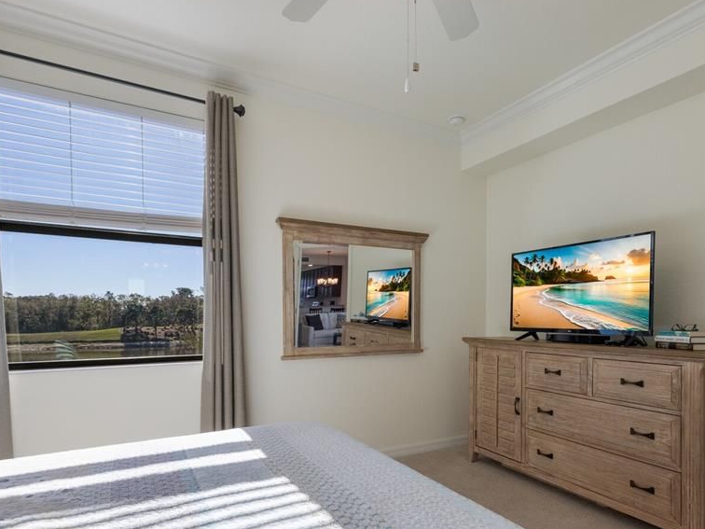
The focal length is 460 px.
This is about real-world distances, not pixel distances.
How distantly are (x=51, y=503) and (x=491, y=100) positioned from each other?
3362mm

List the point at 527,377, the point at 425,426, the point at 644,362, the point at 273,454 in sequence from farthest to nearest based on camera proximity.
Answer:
the point at 425,426
the point at 527,377
the point at 644,362
the point at 273,454

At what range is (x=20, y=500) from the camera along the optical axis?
1.18m

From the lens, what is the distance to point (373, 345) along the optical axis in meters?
3.56

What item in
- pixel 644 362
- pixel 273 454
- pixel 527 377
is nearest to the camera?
pixel 273 454

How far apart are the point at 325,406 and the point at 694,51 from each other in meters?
3.11

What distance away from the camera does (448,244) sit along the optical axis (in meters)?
3.96

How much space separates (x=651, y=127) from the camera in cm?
284

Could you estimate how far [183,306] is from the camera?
300 cm

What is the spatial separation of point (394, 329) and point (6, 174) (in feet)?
8.68

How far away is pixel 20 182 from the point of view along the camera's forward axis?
2617mm

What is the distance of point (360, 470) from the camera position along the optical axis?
132cm

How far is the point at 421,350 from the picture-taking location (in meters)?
3.75

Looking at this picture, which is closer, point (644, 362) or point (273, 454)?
point (273, 454)

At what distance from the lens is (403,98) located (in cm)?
339

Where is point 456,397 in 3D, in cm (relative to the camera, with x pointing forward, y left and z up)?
(392, -92, -117)

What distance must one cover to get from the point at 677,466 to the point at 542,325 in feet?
3.78

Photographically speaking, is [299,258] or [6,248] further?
[299,258]

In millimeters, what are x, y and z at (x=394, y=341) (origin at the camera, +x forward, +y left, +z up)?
(3647, -349, -618)

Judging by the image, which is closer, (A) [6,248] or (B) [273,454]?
(B) [273,454]

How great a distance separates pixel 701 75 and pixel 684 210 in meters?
0.75

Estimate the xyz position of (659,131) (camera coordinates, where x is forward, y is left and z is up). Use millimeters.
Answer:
(2794, -1940, 839)

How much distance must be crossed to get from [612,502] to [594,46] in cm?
259
